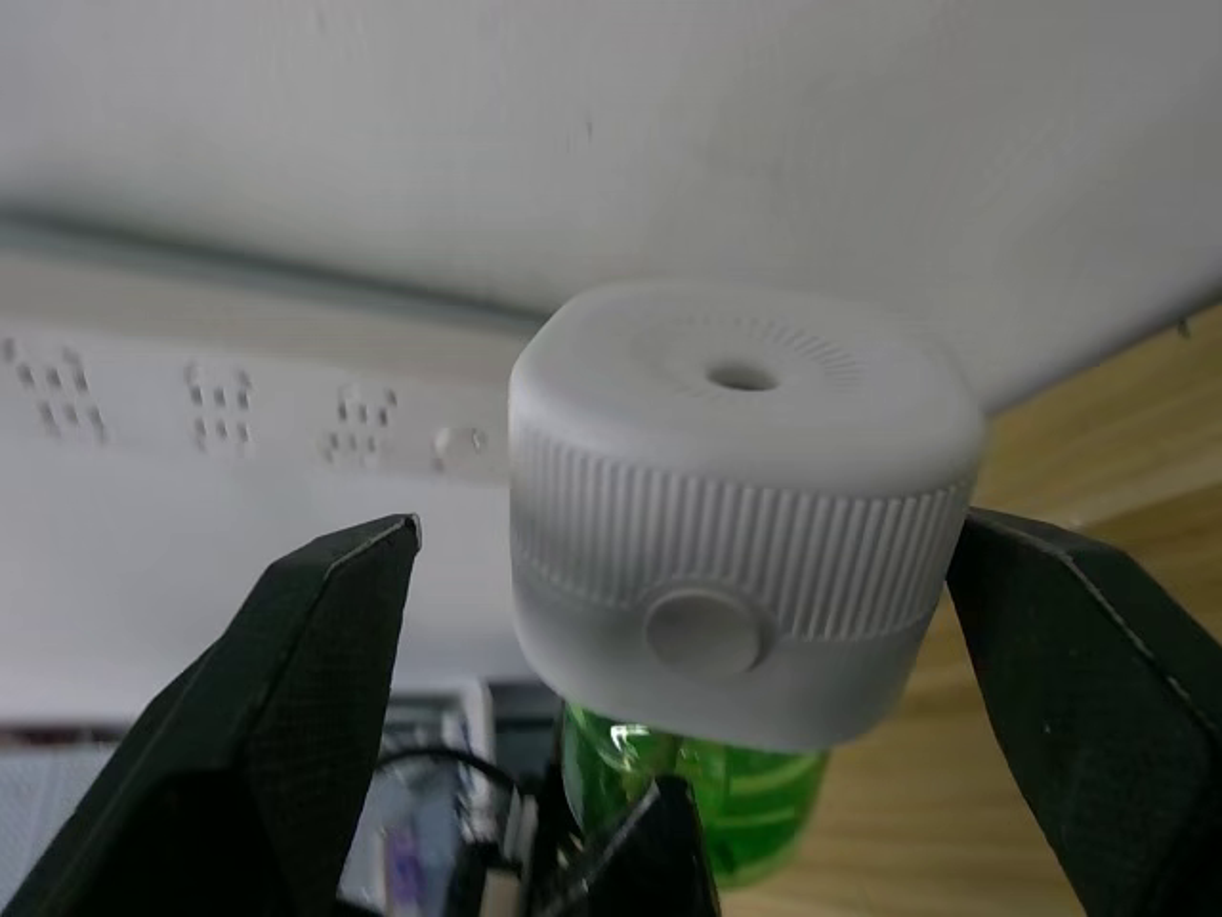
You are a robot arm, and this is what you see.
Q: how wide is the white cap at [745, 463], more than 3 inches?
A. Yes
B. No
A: B.
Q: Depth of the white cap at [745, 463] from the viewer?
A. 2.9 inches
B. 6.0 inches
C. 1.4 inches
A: A.
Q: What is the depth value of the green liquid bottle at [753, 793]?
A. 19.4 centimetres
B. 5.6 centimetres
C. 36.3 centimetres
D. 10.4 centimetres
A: D.
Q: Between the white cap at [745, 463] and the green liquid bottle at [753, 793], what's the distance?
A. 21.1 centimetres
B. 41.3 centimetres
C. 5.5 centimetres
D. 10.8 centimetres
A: C.
